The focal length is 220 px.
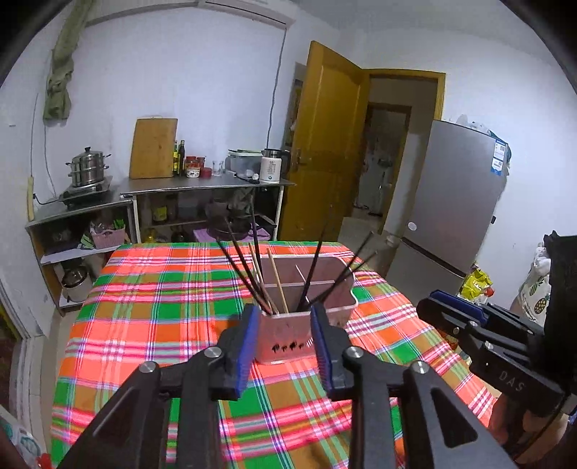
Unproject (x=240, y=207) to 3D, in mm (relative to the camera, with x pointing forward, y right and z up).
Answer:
(1721, -362, 356)

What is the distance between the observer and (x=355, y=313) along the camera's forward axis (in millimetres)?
450

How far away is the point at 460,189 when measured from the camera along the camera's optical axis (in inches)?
34.63

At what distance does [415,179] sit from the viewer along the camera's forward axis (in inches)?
99.74

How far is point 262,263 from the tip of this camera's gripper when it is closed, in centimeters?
20.9

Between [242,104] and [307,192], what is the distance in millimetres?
944

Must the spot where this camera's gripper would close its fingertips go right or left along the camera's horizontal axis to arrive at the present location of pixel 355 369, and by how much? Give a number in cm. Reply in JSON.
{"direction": "right", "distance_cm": 2.5}

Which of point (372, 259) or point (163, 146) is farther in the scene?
point (372, 259)

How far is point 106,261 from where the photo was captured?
112.0 centimetres

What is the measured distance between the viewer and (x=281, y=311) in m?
0.321

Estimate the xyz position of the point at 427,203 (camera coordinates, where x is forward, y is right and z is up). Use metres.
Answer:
(1.069, 0.813, 0.282)

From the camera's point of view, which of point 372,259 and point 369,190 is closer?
point 372,259

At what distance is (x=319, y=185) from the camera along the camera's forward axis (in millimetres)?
1900

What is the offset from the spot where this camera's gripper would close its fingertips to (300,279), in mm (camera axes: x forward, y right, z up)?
(215, 23, -8)

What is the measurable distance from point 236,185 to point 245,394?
1.265 meters

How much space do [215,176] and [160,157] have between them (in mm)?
445

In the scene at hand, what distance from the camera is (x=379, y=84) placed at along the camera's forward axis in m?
2.489

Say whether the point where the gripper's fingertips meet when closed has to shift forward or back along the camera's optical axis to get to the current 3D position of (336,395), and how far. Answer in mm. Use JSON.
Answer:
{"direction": "back", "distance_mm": 67}

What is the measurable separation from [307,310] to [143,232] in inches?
59.90

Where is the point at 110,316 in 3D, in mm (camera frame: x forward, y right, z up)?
(306, -329, -121)

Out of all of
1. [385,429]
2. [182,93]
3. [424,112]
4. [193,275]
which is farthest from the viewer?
[424,112]

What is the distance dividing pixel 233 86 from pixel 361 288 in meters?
1.732

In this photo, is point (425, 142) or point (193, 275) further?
point (425, 142)

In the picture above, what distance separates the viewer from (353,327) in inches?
16.32

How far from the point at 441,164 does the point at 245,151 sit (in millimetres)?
1353

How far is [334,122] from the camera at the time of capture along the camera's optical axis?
1.663m

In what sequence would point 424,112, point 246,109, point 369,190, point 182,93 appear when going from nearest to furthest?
1. point 182,93
2. point 246,109
3. point 424,112
4. point 369,190
